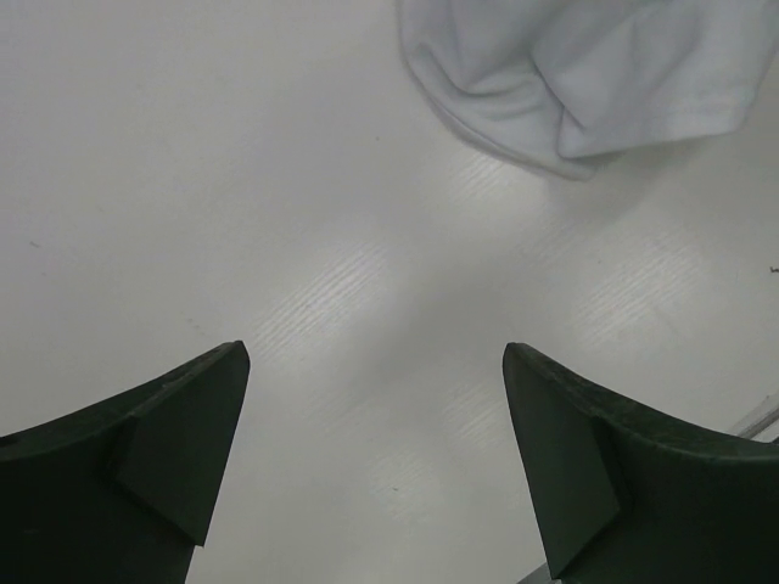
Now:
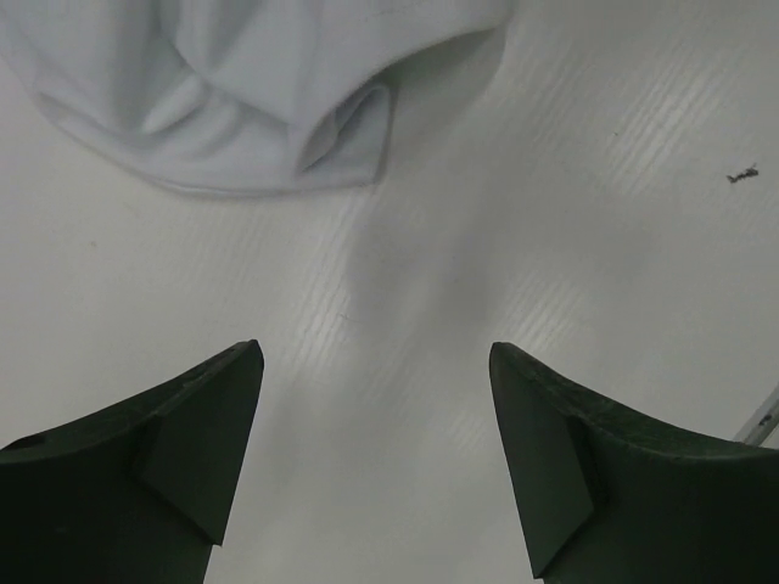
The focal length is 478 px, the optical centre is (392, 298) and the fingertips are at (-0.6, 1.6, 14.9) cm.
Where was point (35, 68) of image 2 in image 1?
[428, 22]
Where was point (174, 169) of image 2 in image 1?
[472, 118]
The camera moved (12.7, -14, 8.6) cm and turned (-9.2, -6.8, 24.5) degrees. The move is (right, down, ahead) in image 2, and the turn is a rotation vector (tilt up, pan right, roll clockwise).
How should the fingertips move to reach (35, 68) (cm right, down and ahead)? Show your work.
Match in image 1: (428, 22)
Lens distortion: small
Without the rotation = (428, 22) rotated by (9.2, 6.8, -24.5) degrees = (341, -91)
Parallax in x = 341 - 35 = 306 px
Pixels from centre = 341 - 392 = -51 px
Depth = (focal length × move right - pixels from centre × move ahead) / parallax = (478 × 12.7 - (-51) × 8.6) / 306 = (6070.6 - (-438.6)) / 306 = 6509.2 / 306 = 21.3 cm
Right of the camera ≈ -16.1 cm
Down from the camera ≈ -10.4 cm
Offset = (right, down, depth) - fingertips = (-16.1, -10.4, 21.3) - (-0.6, 1.6, 14.9) = (-15.5, -12.0, 6.4) cm
Between the fingers? no
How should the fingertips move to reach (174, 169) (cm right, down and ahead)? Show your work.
Match in image 1: (472, 118)
Lens distortion: small
Without the rotation = (472, 118) rotated by (9.2, 6.8, -24.5) degrees = (431, -10)
Parallax in x = 431 - 174 = 257 px
Pixels from centre = 431 - 392 = 39 px
Depth = (focal length × move right - pixels from centre × move ahead) / parallax = (478 × 12.7 - 39 × 8.6) / 257 = (6070.6 - 335.4) / 257 = 5735.2 / 257 = 22.3 cm
Right of the camera ≈ -10.3 cm
Down from the camera ≈ -6.1 cm
Offset = (right, down, depth) - fingertips = (-10.3, -6.1, 22.3) - (-0.6, 1.6, 14.9) = (-9.7, -7.7, 7.4) cm
Between the fingers? no
